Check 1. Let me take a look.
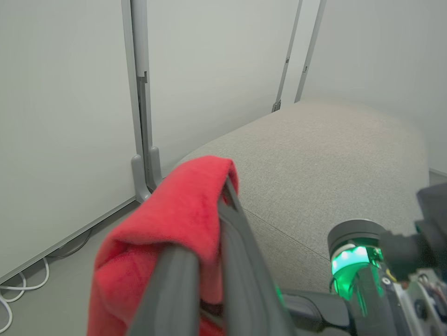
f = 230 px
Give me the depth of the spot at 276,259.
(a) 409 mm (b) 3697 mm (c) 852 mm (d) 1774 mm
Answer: a
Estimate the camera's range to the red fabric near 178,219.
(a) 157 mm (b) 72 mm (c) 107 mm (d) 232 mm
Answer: b
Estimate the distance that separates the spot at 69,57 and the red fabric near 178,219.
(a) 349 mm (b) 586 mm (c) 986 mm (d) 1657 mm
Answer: b
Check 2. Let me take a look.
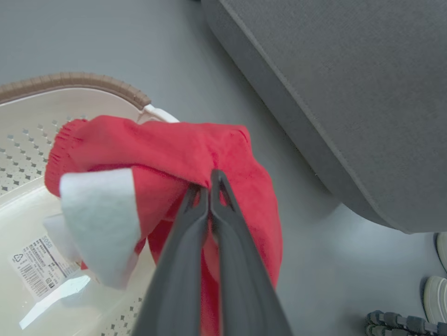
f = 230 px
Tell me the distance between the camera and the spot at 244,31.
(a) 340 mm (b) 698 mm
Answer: a
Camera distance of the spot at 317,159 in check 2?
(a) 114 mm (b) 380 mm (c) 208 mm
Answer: b
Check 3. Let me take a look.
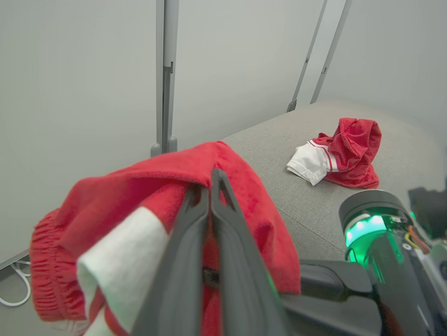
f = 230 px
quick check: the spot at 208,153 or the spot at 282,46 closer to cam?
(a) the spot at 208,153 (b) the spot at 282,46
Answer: a
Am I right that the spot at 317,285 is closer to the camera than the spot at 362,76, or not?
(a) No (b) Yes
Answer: b
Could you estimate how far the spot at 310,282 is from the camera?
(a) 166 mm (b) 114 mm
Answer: b
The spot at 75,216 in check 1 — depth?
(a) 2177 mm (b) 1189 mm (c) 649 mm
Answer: c
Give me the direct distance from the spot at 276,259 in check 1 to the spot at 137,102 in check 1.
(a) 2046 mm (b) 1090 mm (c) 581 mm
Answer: c
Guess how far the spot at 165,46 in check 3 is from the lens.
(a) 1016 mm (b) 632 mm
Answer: b
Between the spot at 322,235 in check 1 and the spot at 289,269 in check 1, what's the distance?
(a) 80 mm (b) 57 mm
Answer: a
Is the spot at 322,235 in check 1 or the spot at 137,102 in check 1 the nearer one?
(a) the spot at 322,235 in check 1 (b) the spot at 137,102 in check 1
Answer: a
